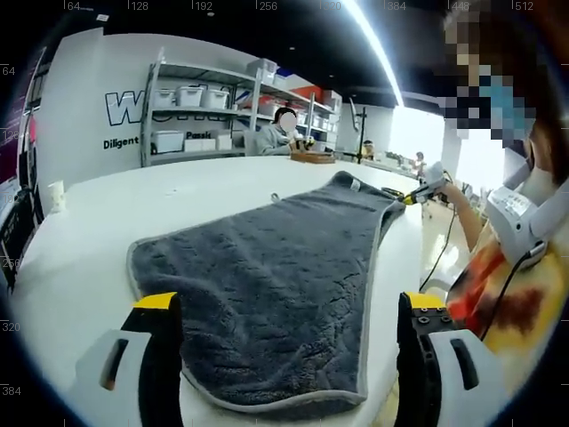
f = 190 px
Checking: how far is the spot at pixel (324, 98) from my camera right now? 4.61 m
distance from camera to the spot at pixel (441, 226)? 2.62 m
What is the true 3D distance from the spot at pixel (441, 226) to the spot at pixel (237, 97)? 4.37 m
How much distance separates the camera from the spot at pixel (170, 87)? 1.79 m
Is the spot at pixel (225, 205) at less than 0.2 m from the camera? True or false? false
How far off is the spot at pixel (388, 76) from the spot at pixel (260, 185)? 3.91 m
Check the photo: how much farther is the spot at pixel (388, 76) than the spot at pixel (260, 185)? 2.00 m
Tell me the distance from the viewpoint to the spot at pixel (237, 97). 2.77 m
